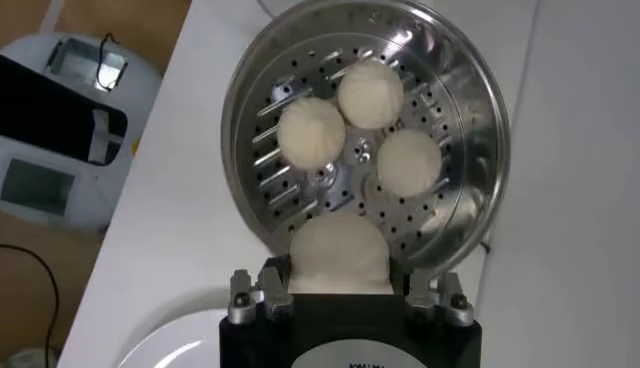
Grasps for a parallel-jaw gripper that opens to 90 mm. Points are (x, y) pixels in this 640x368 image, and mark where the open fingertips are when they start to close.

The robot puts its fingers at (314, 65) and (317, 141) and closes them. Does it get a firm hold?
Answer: No

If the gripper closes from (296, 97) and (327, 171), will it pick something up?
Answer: Yes

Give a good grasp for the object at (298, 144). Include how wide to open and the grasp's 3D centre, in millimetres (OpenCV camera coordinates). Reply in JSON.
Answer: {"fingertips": [[273, 115], [345, 155]], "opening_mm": 90, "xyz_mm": [-15, -57, 364]}

